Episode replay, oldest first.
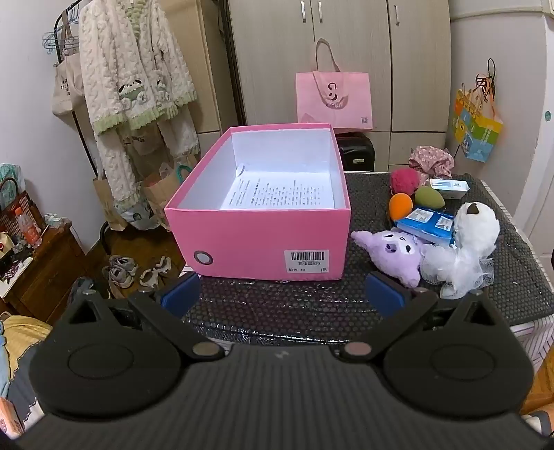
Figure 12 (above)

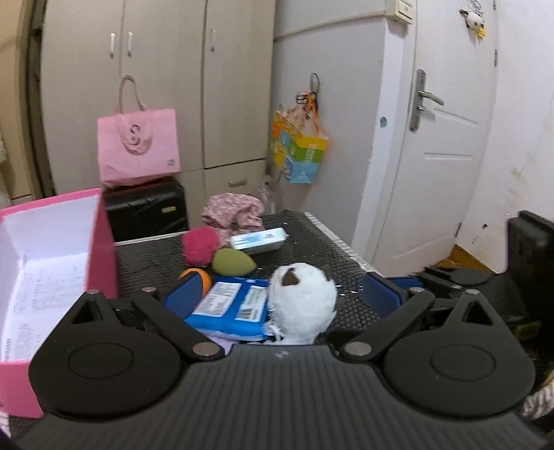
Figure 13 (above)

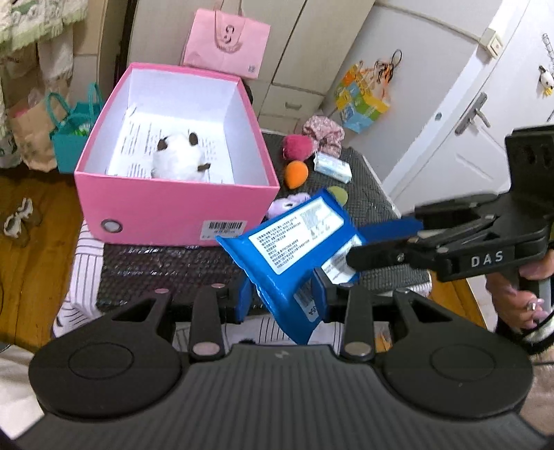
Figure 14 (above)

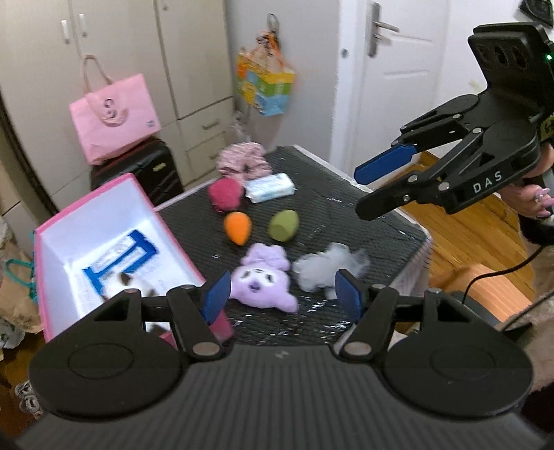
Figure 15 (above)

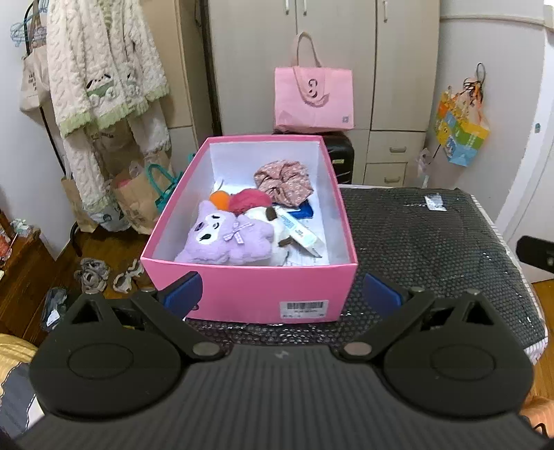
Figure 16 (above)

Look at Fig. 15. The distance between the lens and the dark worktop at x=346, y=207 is 469 millimeters.
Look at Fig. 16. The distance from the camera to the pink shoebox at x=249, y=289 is 237 millimeters.
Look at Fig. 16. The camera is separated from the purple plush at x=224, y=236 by 279 millimeters.
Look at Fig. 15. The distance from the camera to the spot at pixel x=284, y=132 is 1177 millimeters.
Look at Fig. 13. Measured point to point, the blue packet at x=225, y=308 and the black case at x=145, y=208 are 742 millimeters apart.
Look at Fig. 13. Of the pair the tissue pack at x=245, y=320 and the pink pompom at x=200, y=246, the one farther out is the pink pompom.
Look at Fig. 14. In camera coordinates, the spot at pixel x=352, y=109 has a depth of 1016 millimeters.
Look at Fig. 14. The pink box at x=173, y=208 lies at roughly 240 millimeters from the camera.
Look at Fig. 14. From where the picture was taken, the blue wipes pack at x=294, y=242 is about 175 millimeters away.
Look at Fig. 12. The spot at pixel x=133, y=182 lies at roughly 959 millimeters from the camera.
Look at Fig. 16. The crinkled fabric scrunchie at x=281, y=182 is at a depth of 441 millimeters.
